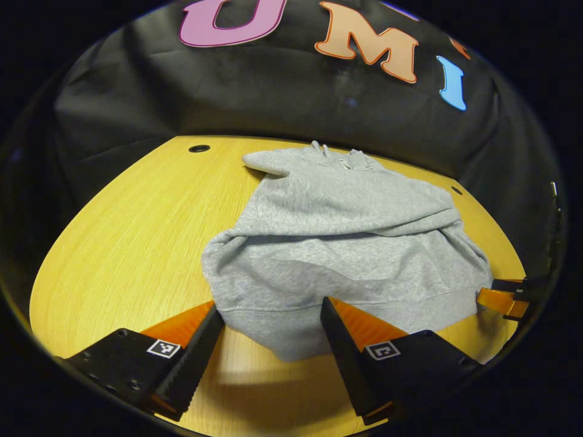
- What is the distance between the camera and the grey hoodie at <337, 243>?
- approximately 213 millimetres
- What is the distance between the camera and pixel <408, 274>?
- approximately 180 millimetres
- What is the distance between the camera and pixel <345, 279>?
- approximately 162 millimetres
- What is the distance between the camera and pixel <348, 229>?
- approximately 214 millimetres
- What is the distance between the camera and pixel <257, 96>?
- approximately 407 millimetres
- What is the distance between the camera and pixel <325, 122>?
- approximately 469 millimetres
